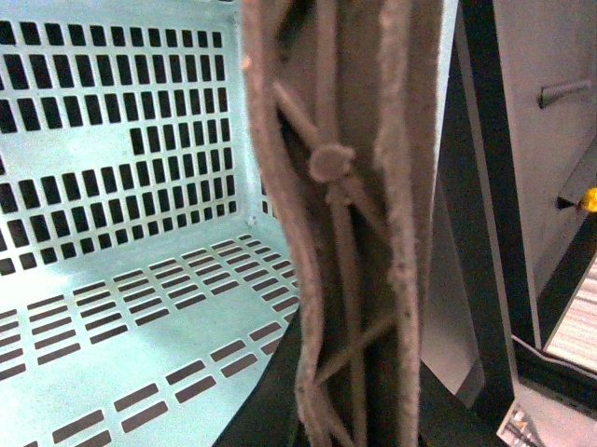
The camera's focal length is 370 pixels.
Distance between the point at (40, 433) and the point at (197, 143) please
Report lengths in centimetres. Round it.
23
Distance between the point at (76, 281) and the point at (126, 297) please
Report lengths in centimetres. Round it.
4
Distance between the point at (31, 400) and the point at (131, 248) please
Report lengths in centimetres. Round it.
13
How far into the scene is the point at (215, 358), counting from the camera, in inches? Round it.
10
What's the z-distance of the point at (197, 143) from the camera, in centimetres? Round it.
33
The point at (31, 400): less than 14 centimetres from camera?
no
